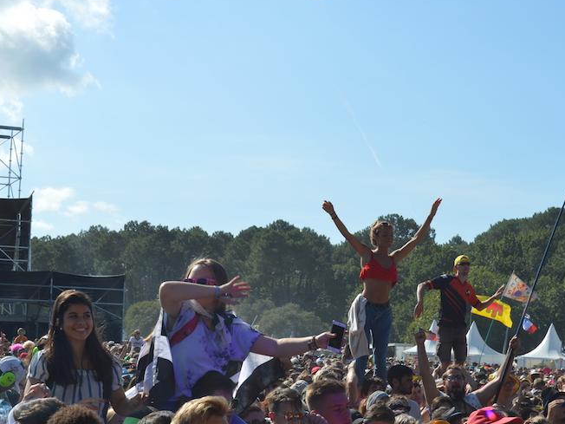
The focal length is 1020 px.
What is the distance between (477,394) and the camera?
7987mm

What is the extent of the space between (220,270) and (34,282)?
2885 centimetres

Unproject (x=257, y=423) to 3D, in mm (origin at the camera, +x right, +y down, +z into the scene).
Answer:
(-142, 1218, 5896)

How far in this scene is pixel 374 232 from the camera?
9.48 m

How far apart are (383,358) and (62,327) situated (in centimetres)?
453

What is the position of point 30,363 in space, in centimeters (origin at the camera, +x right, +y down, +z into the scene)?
(-143, 86, 582)

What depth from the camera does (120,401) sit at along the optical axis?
19.4ft

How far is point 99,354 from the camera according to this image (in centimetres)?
589

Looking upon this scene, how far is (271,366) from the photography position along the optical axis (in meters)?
5.81

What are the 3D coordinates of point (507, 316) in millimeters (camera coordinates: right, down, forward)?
(7091, 3279, 32262)

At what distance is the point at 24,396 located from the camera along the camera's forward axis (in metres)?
5.48

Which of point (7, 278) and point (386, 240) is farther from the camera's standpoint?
point (7, 278)

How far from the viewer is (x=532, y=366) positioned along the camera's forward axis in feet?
176

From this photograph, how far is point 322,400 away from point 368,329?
382 centimetres

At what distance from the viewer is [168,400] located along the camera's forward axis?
5.64 m

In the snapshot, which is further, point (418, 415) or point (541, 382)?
point (541, 382)

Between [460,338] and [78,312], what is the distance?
607cm

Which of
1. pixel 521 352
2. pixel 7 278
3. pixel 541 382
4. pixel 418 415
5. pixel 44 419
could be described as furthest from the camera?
pixel 521 352

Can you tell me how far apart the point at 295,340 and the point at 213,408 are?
1.69 meters

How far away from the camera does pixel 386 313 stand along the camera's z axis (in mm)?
9676

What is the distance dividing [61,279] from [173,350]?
28696 mm

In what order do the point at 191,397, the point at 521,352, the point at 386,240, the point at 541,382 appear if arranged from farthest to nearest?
the point at 521,352 → the point at 541,382 → the point at 386,240 → the point at 191,397

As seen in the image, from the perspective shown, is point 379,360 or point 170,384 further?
point 379,360
